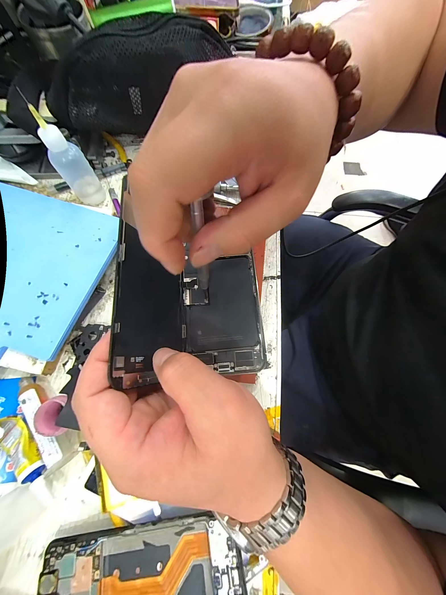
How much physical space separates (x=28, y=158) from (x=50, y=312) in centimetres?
24.2

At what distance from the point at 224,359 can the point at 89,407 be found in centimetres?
10.6

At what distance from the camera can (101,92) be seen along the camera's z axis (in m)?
0.25

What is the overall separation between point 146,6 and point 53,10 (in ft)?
0.50

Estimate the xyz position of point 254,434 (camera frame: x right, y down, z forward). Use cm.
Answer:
(1.7, 7.3, 11.0)

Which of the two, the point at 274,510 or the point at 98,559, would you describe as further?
the point at 98,559

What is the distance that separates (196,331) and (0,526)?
0.20 m

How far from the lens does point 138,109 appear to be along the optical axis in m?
0.27

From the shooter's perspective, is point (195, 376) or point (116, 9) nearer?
point (195, 376)

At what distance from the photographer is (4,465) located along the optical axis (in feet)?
0.62

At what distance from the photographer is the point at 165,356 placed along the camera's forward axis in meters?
0.13

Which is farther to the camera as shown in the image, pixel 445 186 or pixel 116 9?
pixel 116 9

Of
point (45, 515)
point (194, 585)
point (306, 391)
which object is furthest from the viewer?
point (306, 391)

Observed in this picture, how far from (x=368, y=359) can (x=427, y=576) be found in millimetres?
169

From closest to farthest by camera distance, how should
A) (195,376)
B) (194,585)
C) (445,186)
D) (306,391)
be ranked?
(195,376)
(194,585)
(445,186)
(306,391)

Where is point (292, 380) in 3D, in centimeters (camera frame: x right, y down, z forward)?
(12.4, 14.8, 36.8)

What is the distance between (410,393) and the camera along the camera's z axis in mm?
194

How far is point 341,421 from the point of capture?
0.33 metres

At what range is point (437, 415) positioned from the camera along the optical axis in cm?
17.1

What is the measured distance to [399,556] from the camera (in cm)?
16.0

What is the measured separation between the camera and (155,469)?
0.10 m

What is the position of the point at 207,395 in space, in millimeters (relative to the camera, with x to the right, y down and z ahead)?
(-8, 51, 107)

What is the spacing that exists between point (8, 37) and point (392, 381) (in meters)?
0.70
